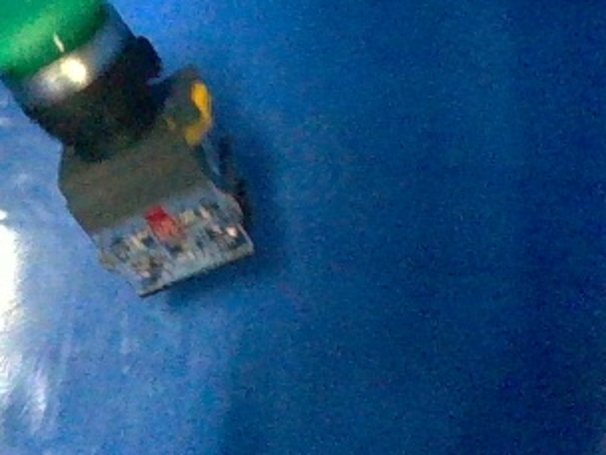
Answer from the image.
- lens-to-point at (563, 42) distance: 24.4 cm
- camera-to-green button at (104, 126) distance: 15.8 cm
